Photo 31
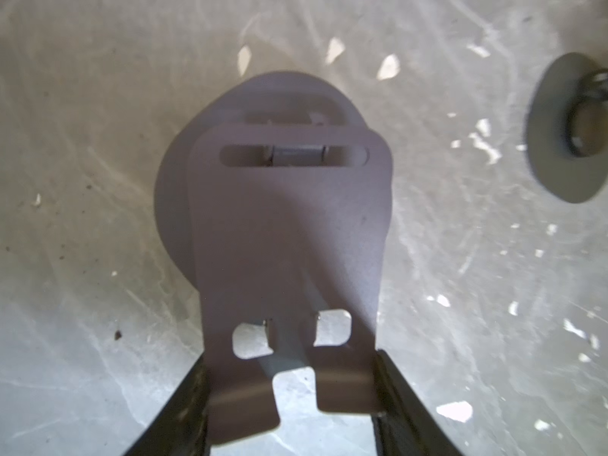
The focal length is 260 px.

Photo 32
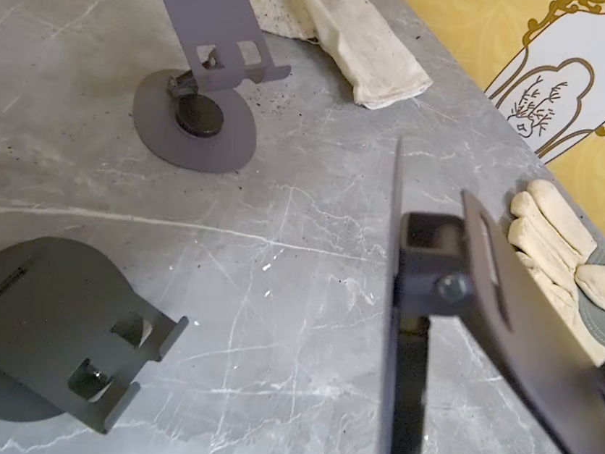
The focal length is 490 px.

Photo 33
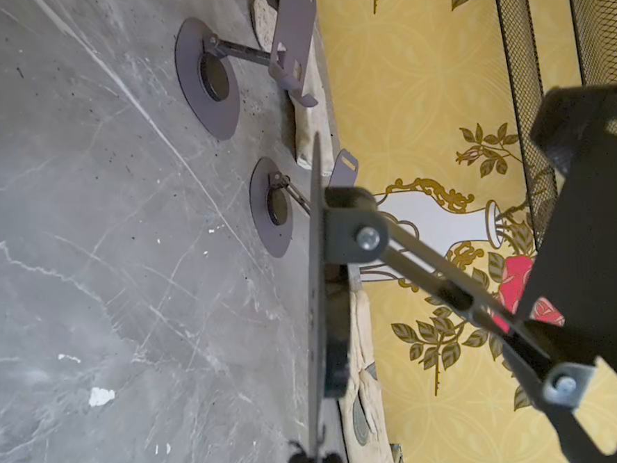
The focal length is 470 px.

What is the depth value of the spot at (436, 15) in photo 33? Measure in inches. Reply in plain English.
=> The spot at (436, 15) in photo 33 is at a depth of 26.3 inches.
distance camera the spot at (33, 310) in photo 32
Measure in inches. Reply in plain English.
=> The camera depth at the spot at (33, 310) in photo 32 is 9.5 inches.
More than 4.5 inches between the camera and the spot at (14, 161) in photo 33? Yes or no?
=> Yes
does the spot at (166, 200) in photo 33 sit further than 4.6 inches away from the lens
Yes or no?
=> Yes
